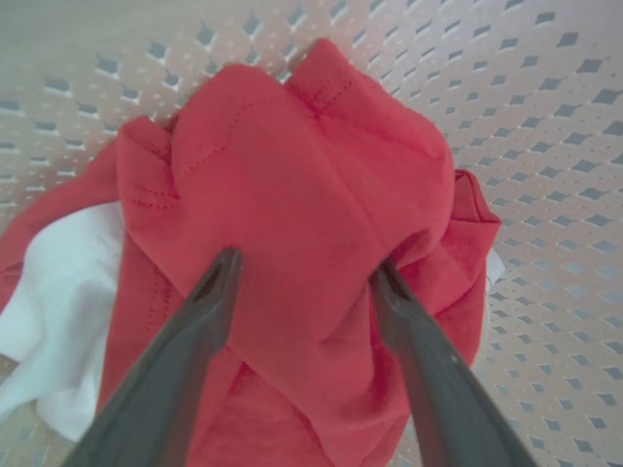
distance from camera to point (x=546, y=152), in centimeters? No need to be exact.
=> Maybe 13 centimeters.
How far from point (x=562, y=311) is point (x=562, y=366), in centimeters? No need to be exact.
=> About 3 centimeters, straight-line.
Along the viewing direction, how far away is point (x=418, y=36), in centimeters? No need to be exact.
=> Roughly 12 centimeters.
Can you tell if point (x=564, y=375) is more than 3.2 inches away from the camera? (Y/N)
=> Y
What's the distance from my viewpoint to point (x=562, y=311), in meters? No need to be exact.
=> Roughly 0.15 meters from the viewpoint.
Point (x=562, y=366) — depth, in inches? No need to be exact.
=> Estimated at 6 inches.
